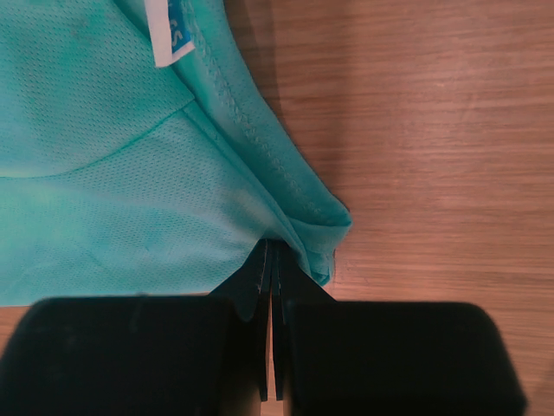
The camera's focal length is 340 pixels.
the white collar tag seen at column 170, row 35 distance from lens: 9.7 cm
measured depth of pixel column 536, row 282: 13.9 cm
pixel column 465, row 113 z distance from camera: 10.6 cm
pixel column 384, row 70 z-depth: 10.3 cm
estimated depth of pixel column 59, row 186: 13.8 cm
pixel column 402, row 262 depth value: 14.5 cm
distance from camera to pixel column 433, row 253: 13.9 cm
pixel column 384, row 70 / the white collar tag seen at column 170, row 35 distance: 6.5 cm
